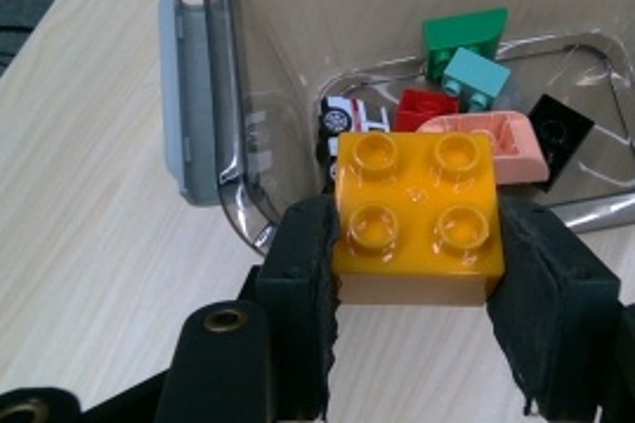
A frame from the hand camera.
A list sorted from nearest to farthest from the camera puts the teal block at pixel [475, 76] before the yellow brick at pixel [416, 254]. Is that order correct or wrong?
wrong
To slide the teal block at pixel [475, 76] toward the centre of the photo, which side of it should I push, right or left?
right
Rejecting the object shown higher in the frame, which of the yellow brick at pixel [416, 254] or the teal block at pixel [475, 76] would be chosen?
the yellow brick
Applying a synthetic depth-of-field filter focused right near the lens, which would lose more detail, the teal block at pixel [475, 76] or the yellow brick at pixel [416, 254]?
the teal block
After mirroring the image top-to-bottom, which would appear higher, the yellow brick at pixel [416, 254] or the teal block at pixel [475, 76]?
the yellow brick
